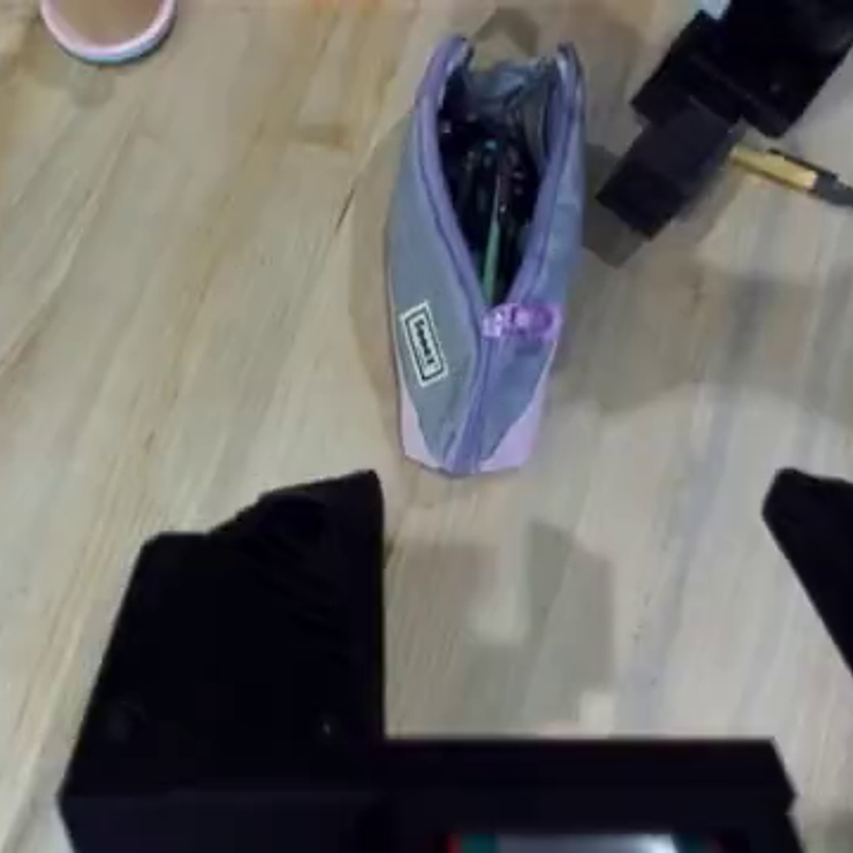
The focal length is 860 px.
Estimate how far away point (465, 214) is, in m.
0.475
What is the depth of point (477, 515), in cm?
47.5
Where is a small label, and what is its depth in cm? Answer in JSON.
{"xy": [430, 368], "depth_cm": 43.8}
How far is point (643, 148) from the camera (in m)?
0.435
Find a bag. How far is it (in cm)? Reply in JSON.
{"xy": [472, 328], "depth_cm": 40.8}
